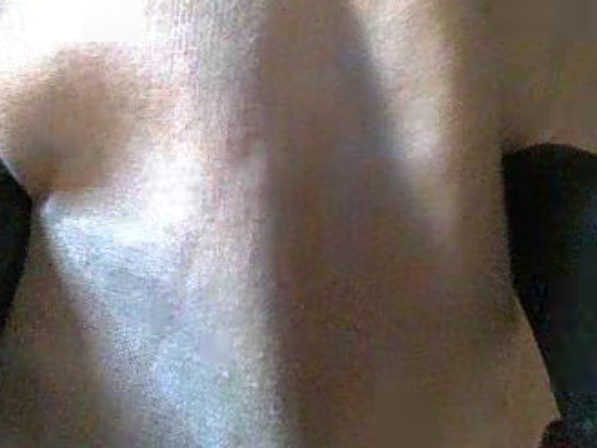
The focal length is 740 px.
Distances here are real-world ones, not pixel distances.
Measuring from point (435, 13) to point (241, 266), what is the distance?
1.28 inches

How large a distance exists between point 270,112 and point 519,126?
0.134 ft

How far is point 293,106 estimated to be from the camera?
0.07 meters

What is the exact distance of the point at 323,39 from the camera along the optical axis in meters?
0.07

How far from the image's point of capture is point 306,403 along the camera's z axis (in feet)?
0.27

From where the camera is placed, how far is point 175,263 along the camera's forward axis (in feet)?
0.26

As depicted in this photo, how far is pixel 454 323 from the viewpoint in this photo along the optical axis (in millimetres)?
90

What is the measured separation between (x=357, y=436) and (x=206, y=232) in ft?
0.10

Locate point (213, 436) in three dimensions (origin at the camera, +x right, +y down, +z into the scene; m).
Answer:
(-0.009, 0.023, 0.079)

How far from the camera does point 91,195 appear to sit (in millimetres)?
82

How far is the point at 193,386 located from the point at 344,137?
3.2 cm

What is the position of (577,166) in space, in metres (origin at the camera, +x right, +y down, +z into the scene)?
(0.033, -0.007, 0.088)

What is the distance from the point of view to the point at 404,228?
3.30 inches

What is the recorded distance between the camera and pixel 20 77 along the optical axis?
79 millimetres

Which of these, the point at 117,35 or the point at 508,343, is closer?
the point at 117,35

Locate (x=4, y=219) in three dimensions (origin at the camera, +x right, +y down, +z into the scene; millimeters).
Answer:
(-34, 0, 82)

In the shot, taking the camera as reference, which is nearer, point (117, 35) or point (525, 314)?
point (117, 35)

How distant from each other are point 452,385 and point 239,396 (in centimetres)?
3.0

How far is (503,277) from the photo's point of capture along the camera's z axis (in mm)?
93

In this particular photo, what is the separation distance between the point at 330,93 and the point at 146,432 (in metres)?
0.04
